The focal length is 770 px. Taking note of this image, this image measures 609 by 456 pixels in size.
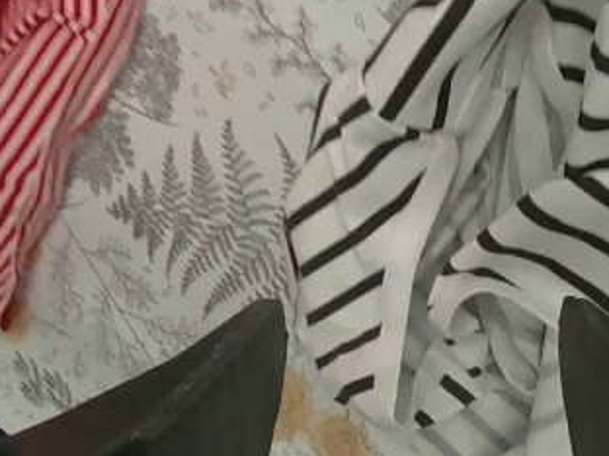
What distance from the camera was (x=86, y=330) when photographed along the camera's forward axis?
0.442m

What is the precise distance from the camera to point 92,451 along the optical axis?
80 mm

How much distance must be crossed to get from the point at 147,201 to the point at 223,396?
0.322m

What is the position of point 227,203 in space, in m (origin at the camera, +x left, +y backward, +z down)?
(0.037, -0.395, -0.012)

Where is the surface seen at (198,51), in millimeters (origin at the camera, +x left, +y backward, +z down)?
(53, -402, -90)

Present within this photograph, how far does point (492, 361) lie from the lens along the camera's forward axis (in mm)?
299

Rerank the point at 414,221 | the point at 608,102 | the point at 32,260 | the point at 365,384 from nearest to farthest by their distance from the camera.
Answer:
the point at 608,102, the point at 414,221, the point at 365,384, the point at 32,260

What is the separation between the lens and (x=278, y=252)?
382 millimetres

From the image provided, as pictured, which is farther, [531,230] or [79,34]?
[79,34]

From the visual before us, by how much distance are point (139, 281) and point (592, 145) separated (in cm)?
27.1

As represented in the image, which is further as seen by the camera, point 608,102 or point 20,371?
point 20,371

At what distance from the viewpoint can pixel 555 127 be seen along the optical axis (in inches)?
10.11

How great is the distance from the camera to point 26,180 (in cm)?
44.3

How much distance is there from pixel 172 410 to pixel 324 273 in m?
0.203

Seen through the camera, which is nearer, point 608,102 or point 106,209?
point 608,102

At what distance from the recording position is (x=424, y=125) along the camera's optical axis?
0.246 meters

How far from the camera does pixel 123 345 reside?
1.411 ft

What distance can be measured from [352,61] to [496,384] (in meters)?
0.162

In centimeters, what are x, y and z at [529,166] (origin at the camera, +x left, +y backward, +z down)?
(-8.1, -26.9, -2.2)

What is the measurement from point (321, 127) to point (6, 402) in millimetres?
298

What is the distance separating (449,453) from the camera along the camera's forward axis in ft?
1.035

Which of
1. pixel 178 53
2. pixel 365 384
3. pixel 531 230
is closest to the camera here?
pixel 531 230

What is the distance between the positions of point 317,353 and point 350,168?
0.079m
